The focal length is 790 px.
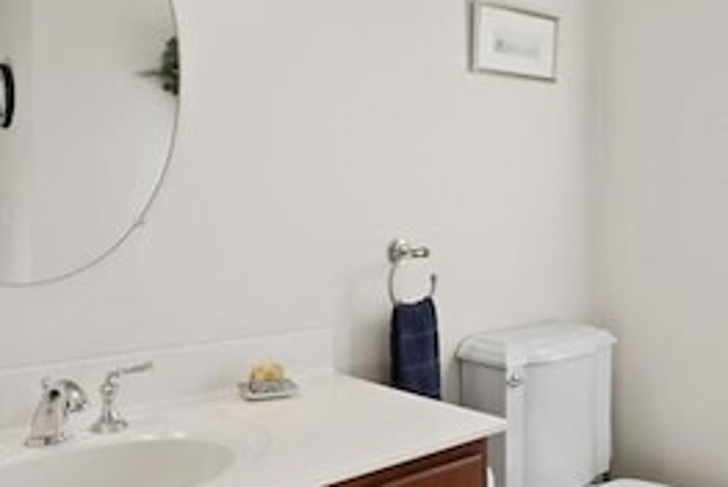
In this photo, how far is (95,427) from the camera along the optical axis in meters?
1.53

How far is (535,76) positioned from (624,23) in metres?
0.38

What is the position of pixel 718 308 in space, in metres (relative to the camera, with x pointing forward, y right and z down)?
(2.24, 1.05, 0.19)

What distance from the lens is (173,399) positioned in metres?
1.70

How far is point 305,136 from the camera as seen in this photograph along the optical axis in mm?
1897

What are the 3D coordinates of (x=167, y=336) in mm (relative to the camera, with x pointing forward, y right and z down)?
(1718, -403, 192)

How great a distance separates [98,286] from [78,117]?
1.11 feet

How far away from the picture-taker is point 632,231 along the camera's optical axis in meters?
2.46

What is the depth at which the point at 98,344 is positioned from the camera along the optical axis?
1632 millimetres

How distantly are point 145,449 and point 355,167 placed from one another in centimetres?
84

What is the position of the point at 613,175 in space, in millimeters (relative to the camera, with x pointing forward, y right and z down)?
(2520, 824, -225)

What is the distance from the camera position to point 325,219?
1.94 meters

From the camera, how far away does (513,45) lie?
2286 millimetres

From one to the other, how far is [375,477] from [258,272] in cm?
65

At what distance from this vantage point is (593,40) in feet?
8.29

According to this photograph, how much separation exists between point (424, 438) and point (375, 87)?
3.18 ft

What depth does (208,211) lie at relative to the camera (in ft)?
5.79

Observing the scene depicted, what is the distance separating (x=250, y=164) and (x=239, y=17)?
0.33 m
